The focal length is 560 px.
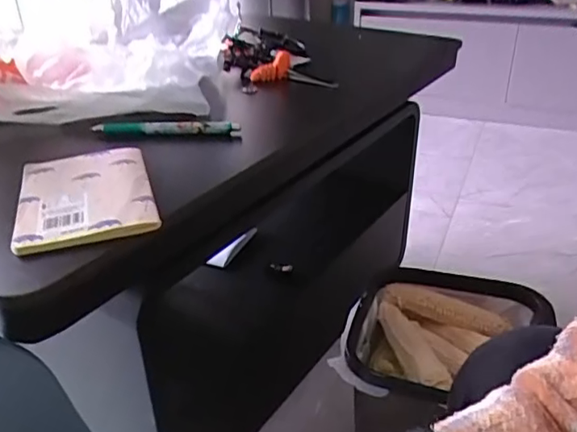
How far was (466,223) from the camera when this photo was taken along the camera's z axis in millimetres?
1261

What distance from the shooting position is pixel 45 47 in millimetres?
636

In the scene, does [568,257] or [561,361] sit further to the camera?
[568,257]

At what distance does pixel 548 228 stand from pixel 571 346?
1.067 m

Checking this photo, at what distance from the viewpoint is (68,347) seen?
1.653ft

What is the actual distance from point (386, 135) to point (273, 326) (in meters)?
0.332

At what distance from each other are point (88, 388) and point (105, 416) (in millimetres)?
33

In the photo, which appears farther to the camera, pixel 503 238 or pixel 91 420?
pixel 503 238

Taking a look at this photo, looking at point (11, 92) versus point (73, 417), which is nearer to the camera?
point (73, 417)

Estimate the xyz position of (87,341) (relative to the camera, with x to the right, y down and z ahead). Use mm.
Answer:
(-180, 112, 500)

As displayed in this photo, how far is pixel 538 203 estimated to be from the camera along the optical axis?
1.345 meters

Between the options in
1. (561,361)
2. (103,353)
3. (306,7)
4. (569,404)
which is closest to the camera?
(569,404)

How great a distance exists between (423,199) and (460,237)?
16.9 cm

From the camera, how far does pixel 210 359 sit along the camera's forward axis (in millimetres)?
696

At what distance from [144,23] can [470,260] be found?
0.805 metres

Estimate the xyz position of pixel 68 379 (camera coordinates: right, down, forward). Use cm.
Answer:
(-20.3, 15.2, 51.8)

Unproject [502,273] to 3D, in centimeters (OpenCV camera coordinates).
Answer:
(44.7, 12.1, 115.7)

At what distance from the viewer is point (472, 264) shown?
1.155m

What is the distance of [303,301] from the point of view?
759 mm

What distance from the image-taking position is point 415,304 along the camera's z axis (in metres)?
0.682

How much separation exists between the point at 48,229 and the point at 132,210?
0.059 meters

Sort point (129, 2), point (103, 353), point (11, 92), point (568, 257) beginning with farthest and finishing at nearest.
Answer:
1. point (568, 257)
2. point (129, 2)
3. point (11, 92)
4. point (103, 353)

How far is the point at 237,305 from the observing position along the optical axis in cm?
72.5
